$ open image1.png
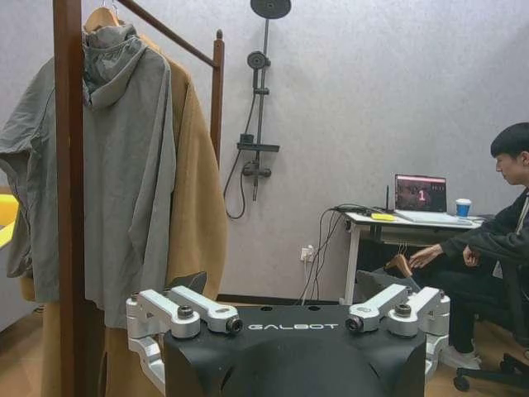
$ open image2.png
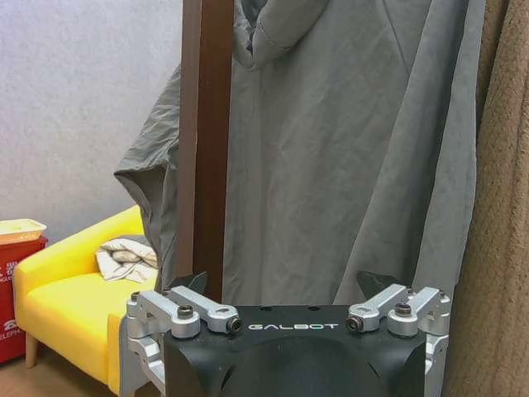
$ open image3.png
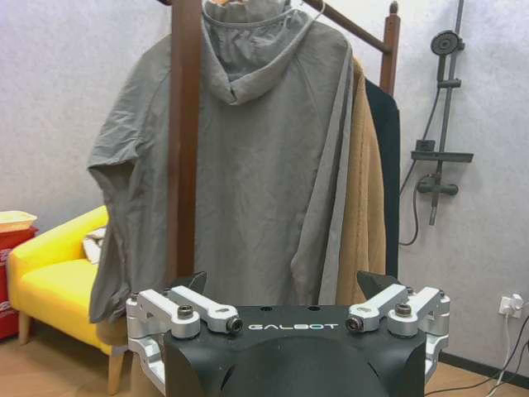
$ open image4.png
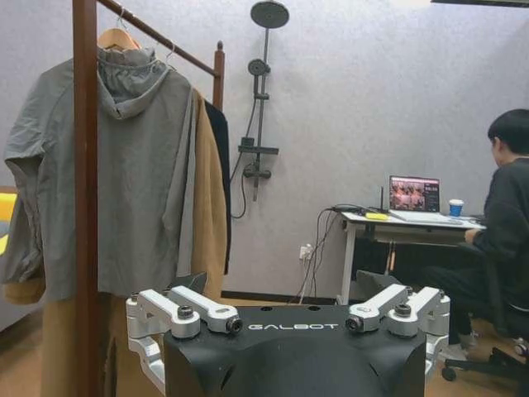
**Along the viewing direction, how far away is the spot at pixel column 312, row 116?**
about 2.307 metres

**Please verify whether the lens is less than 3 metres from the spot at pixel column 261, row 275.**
yes

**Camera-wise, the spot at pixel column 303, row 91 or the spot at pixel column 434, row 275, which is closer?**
the spot at pixel column 434, row 275

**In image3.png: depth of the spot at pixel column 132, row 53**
about 2.343 metres

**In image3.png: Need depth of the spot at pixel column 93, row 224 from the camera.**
about 1.899 metres

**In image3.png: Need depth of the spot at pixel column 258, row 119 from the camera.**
about 0.505 metres

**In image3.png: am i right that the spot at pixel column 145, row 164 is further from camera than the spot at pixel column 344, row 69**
yes

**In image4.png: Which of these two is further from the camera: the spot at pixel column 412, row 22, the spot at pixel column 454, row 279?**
the spot at pixel column 412, row 22

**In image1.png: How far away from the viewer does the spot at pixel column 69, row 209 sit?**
about 0.712 metres

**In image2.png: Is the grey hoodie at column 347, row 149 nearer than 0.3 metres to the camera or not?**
yes

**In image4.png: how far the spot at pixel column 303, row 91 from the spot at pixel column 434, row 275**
about 1.448 metres

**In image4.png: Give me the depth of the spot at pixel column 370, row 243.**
about 2.129 metres

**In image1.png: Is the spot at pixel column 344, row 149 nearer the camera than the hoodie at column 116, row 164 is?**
no

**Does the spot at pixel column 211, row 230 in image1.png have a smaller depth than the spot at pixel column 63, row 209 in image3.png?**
yes

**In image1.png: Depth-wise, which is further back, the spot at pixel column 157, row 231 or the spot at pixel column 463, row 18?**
the spot at pixel column 463, row 18

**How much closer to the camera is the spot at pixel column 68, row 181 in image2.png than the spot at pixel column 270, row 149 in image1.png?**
0.308 metres

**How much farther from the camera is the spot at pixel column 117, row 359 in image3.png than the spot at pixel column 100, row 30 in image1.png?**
0.676 metres

